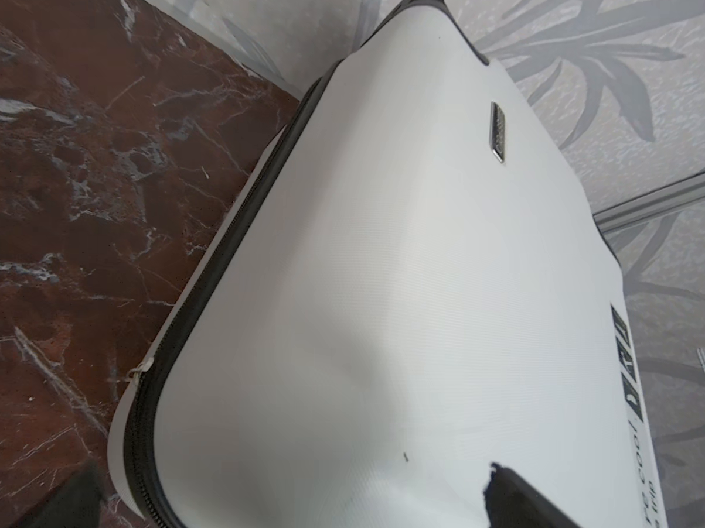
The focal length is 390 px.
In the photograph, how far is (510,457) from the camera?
167 millimetres

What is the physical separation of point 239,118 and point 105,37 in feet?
0.454

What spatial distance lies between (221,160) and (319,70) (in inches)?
8.38

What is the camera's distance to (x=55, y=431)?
219mm

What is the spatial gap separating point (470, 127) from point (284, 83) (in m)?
0.325

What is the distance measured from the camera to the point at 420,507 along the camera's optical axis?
0.136m

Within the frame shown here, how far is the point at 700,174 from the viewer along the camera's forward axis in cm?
76.7

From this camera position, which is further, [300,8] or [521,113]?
[300,8]

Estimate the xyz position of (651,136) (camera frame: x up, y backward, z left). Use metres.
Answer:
(0.183, -0.684, -0.448)

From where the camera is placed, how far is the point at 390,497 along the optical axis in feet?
0.433

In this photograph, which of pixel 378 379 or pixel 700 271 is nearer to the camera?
pixel 378 379

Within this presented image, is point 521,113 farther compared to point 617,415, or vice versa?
point 521,113

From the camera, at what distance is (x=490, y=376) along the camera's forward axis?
177 mm

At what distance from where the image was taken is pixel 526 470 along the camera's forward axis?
0.171m

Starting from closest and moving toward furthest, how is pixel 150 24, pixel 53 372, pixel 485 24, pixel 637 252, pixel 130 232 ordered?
pixel 53 372 → pixel 130 232 → pixel 150 24 → pixel 485 24 → pixel 637 252

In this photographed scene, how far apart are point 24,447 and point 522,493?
0.264m

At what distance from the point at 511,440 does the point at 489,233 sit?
94 mm

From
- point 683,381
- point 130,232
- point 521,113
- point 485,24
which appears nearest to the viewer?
point 130,232

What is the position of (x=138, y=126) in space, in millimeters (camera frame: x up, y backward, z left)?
(113, -322, 189)

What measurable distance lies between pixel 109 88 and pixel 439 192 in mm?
298

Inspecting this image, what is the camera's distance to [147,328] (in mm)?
278

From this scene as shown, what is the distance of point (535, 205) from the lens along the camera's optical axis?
0.283 m

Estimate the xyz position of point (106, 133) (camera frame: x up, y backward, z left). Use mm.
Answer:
(102, -300, 204)
